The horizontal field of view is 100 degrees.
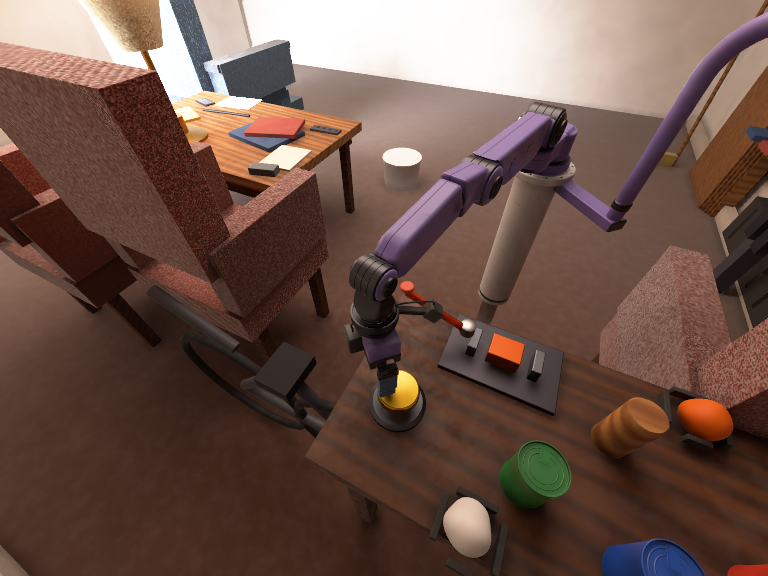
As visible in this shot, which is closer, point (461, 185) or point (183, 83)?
point (461, 185)

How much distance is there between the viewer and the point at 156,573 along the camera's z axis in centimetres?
105.7

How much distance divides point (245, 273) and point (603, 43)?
437.7 cm

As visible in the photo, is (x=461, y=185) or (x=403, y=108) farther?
(x=403, y=108)

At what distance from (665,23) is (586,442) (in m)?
4.441

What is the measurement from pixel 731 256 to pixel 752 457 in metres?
1.812

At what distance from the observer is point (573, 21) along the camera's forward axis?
132.35 inches

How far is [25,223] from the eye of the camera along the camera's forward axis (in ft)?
3.345

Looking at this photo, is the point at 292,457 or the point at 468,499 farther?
the point at 292,457

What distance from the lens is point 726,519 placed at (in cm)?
47.8

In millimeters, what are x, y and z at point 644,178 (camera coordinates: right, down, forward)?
(525, -221, 654)

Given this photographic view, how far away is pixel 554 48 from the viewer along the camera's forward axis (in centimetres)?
356.8

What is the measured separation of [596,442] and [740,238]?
2.413m

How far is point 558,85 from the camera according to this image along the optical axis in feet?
12.367

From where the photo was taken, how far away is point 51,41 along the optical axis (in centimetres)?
316.1

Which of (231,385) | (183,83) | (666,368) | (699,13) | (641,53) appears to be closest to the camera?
(666,368)

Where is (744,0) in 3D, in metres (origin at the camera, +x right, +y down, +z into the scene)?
(3.123, -2.491, 2.809)

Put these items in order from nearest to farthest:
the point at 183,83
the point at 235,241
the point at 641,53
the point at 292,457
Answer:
the point at 235,241 → the point at 292,457 → the point at 183,83 → the point at 641,53

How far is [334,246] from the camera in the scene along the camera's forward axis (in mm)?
2139

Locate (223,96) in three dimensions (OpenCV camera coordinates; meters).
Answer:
(-1.123, -1.340, 2.268)

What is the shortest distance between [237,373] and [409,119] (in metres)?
3.178

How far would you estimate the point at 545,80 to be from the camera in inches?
149.30

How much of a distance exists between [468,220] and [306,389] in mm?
1827
